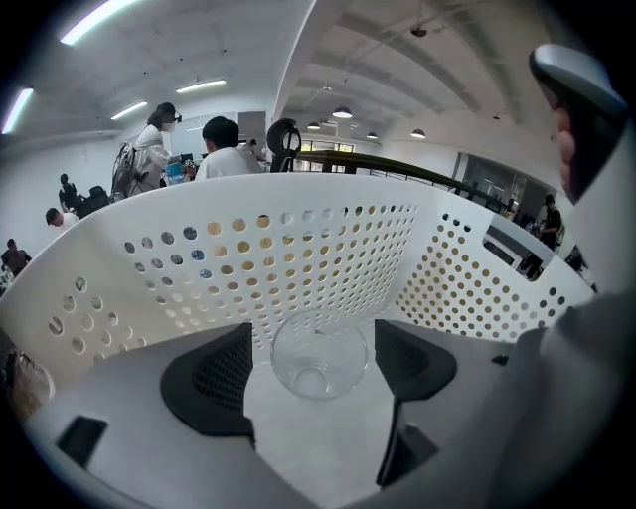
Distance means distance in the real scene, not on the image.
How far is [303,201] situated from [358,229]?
0.064 meters

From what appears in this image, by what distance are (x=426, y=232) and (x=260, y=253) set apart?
0.689 ft

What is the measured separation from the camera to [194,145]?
319.3 cm

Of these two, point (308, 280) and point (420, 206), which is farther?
point (420, 206)

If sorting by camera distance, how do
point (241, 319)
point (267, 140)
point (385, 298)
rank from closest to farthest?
point (241, 319) < point (385, 298) < point (267, 140)

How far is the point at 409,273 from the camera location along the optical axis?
0.712ft

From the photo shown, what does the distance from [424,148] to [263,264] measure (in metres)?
7.221

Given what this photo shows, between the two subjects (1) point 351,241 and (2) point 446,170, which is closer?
(1) point 351,241

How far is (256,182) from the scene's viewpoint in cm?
8.4

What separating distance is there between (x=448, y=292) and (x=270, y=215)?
9.28 inches

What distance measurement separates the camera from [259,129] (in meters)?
3.677

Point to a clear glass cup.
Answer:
[319, 355]

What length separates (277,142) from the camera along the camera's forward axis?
56.3cm

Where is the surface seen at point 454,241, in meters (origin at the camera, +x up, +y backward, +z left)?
(0.011, -0.149, -0.172)

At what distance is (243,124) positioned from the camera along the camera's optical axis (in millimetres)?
3427

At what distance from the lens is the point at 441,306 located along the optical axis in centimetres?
17.3

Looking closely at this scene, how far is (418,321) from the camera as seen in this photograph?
209mm

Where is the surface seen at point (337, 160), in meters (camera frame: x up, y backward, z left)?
(0.486, -0.741, -0.112)

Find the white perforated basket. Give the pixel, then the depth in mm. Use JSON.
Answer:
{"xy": [297, 249], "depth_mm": 120}
